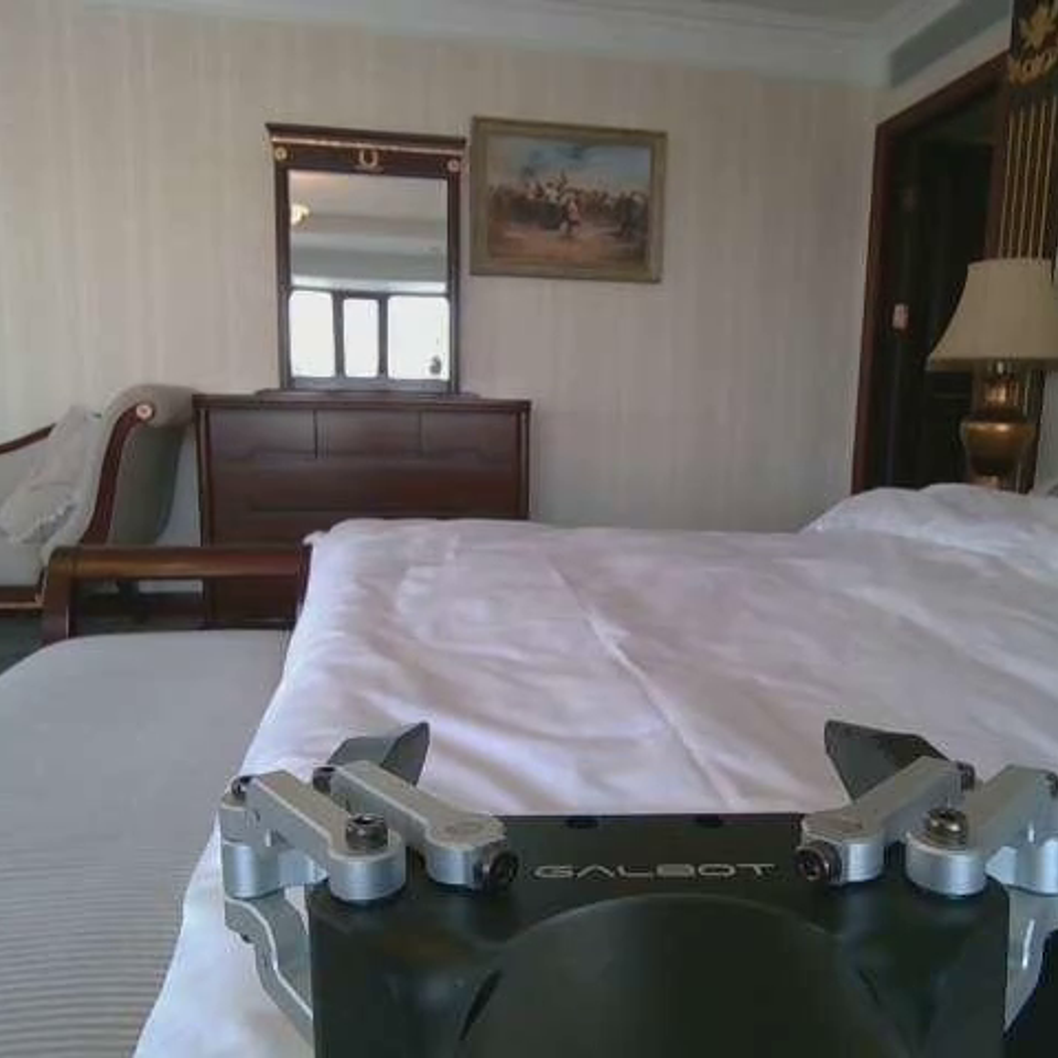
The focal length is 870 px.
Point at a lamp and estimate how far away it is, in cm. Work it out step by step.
Pixel: (1006, 331)
Edge pixels: (965, 445), (1048, 262)
Size in pixels = sqrt((1048 - 965)^2 + (445 - 262)^2) = 201 px
Physical size ≈ 56.8 cm
Distance from the camera = focal length * physical size / size in pixels = 870 * 56.8 / 201 = 245.9 cm
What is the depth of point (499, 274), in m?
3.529
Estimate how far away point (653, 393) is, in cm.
374.8
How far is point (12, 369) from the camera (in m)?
3.228
